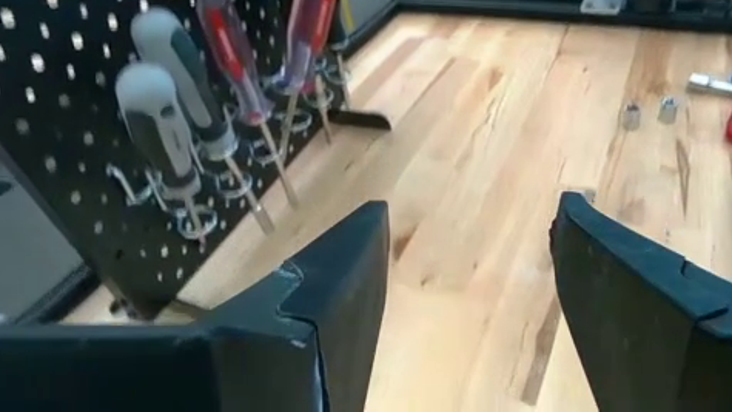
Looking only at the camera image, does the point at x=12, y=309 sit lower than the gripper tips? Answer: yes
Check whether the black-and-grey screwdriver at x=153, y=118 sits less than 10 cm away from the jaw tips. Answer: no
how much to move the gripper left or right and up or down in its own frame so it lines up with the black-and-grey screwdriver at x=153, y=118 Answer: left: 16.2 cm; down: 2.9 cm
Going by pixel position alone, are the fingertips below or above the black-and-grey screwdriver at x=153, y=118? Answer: below
